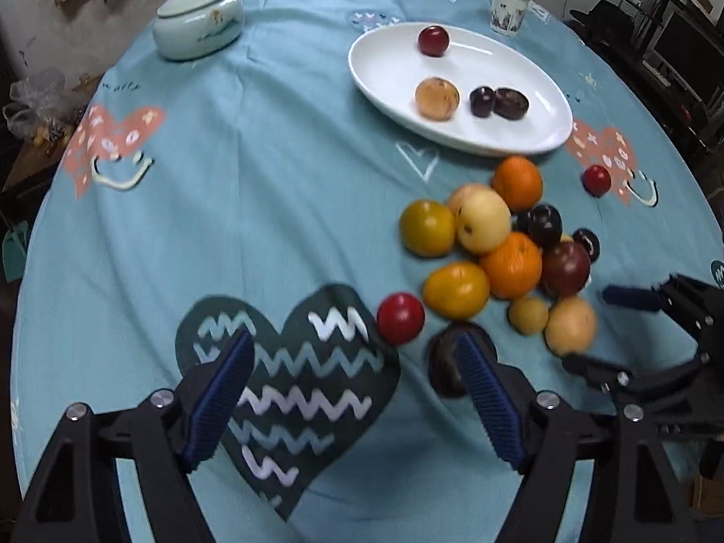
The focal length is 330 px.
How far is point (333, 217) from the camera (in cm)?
23.9
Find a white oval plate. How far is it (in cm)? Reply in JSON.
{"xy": [391, 65], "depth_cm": 33.3}
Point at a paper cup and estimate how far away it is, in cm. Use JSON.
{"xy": [509, 10], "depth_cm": 39.0}
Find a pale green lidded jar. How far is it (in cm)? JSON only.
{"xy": [197, 20], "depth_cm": 30.3}
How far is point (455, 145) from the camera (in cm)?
25.3
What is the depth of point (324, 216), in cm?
23.9
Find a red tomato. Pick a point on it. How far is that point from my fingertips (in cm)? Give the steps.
Where the fingertips would meet: at (353, 332), depth ≈ 13.1 cm
Red tomato: at (399, 317), depth ≈ 18.4 cm
Forward = object depth - fingertip depth = 18.4 - 13.1 = 5.3 cm
Right of the fingertips ≈ 2.7 cm
Down from the fingertips ≈ 0.6 cm
Distance = sqrt(forward^2 + right^2 + down^2) = sqrt(5.3^2 + 2.7^2 + 0.6^2) = 6.0 cm
